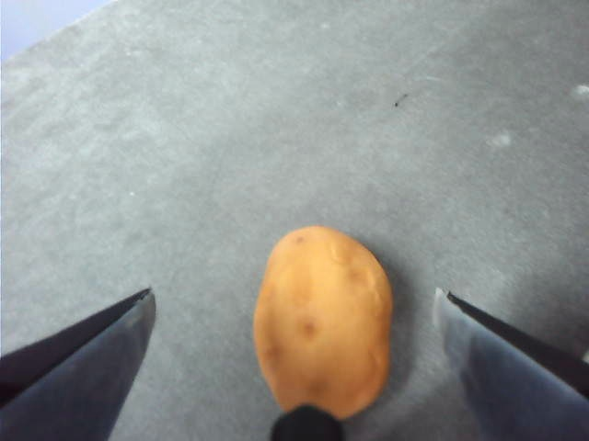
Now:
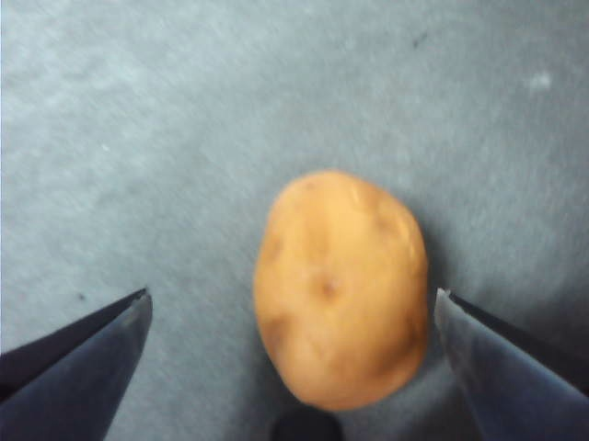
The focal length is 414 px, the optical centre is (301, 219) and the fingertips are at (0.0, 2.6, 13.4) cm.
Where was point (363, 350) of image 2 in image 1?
[334, 378]
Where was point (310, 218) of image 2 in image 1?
[297, 268]
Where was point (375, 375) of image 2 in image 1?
[343, 397]
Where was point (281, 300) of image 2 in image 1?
[274, 335]
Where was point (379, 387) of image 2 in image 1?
[347, 407]
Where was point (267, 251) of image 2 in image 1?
[264, 292]
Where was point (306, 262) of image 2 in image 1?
[294, 305]
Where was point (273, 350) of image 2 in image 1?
[268, 375]
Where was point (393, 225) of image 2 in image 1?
[363, 275]
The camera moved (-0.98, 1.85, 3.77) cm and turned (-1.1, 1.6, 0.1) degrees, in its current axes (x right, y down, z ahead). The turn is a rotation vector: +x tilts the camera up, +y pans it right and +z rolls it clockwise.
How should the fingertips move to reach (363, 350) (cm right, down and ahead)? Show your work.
Match in image 1: (334, 378)
Lens distortion: small
Without the rotation = (334, 378) rotated by (1.1, -1.6, -0.1) degrees = (322, 369)
Parallax in x = 322 − 363 = -41 px
Pixels from centre = 322 − 301 = 21 px
Depth = (focal length × move right − pixels from centre × move ahead) ÷ parallax = (414 × (-0.98) − 21 × 3.77) ÷ (-41) = (-405.72 − 79.17) ÷ (-41) = -484.89 ÷ (-41) = 11.8 cm
Right of the camera = (x − centre x) × depth ÷ focal length = (363 − 301) × 11.8 ÷ 414 = 1.8 cm
Down from the camera = (y − centre y) × depth ÷ focal length = (350 − 219) × 11.8 ÷ 414 = 3.7 cm
Offset = (right, down, depth) − fingertips = (1.8, 3.7, 11.8) − (0.0, 2.6, 13.4) = (1.8, 1.1, -1.6) cm
Between the fingers? yes
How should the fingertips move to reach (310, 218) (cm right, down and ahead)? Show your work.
Match in image 1: (297, 268)
Lens distortion: small
Without the rotation = (297, 268) rotated by (1.1, -1.6, -0.1) degrees = (286, 260)
Parallax in y = 260 − 218 = 42 px
Pixels from centre = 260 − 219 = 41 px
Depth = (focal length × move down − pixels from centre × move ahead) ÷ parallax = (414 × 1.85 − 41 × 3.77) ÷ 42 = (765.9 − 154.57) ÷ 42 = 611.33 ÷ 42 = 14.6 cm
Right of the camera = (x − centre x) × depth ÷ focal length = (310 − 301) × 14.6 ÷ 414 = 0.3 cm
Down from the camera = (y − centre y) × depth ÷ focal length = (218 − 219) × 14.6 ÷ 414 = 0.0 cm
Offset = (right, down, depth) − fingertips = (0.3, 0.0, 14.6) − (0.0, 2.6, 13.4) = (0.3, -2.6, 1.2) cm
Between the fingers? no
